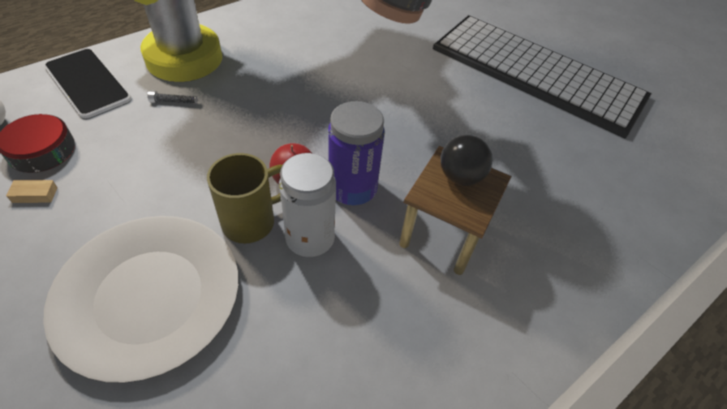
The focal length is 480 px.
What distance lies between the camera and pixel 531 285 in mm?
580

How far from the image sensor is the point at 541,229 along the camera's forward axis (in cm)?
63.4

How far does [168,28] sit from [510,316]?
0.632 m

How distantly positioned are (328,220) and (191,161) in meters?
0.252

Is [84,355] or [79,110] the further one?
[79,110]

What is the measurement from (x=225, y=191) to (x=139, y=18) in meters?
1.868

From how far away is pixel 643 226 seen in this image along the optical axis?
648 mm

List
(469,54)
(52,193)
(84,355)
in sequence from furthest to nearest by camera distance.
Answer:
(469,54) > (52,193) > (84,355)

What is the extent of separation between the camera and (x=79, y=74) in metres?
0.754

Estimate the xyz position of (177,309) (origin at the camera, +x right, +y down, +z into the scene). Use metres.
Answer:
(-0.206, 0.116, 0.528)

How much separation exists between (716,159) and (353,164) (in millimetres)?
583

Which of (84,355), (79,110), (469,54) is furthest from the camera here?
(469,54)

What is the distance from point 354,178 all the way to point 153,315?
275 mm

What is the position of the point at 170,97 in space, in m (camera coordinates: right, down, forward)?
(-0.293, -0.162, 0.726)

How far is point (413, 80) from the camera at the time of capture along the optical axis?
0.811 m

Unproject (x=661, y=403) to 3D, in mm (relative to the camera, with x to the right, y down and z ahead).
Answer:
(747, 499, 1197)

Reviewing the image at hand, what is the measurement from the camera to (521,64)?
0.833 meters

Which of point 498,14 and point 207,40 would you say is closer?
point 207,40

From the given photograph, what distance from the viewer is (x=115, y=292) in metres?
0.536

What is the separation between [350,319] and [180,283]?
200 mm

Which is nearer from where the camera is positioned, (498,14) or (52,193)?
(52,193)

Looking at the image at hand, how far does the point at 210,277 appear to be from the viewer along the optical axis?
550 millimetres

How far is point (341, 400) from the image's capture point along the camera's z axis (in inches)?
19.05
